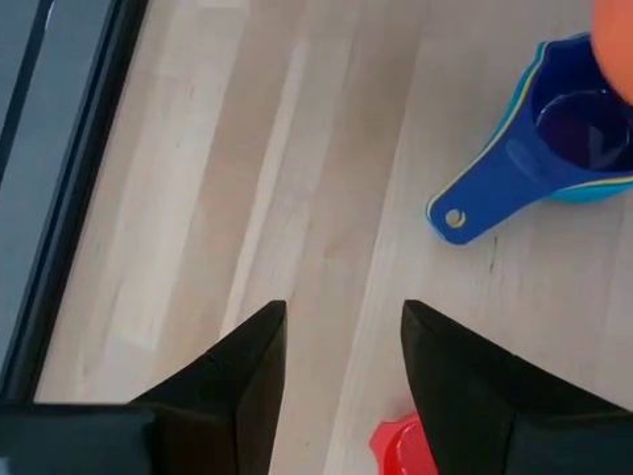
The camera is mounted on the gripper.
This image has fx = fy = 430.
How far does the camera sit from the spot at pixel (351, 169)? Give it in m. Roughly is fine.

0.30 meters.

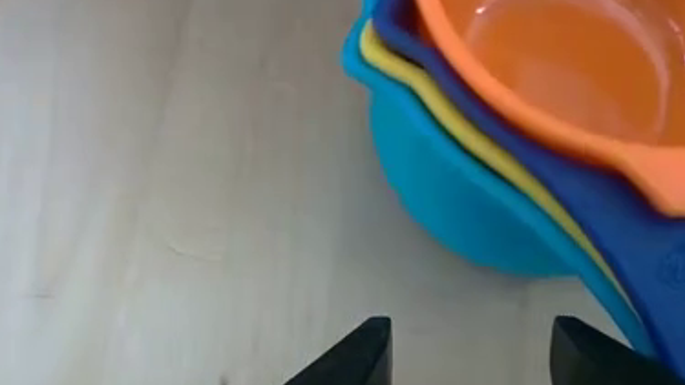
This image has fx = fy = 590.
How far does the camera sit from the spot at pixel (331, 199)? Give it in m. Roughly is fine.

0.15 meters.

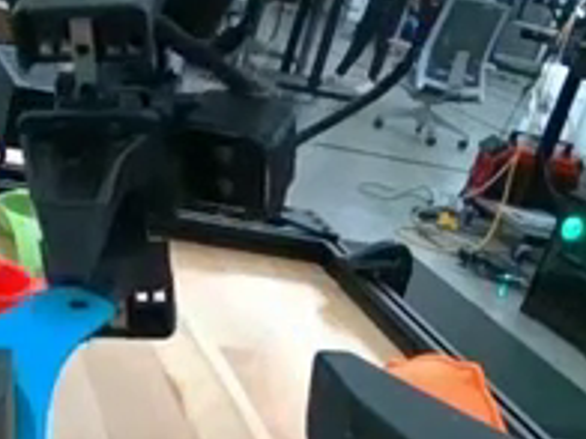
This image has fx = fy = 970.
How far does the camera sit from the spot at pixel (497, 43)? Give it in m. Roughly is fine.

5.39 meters.

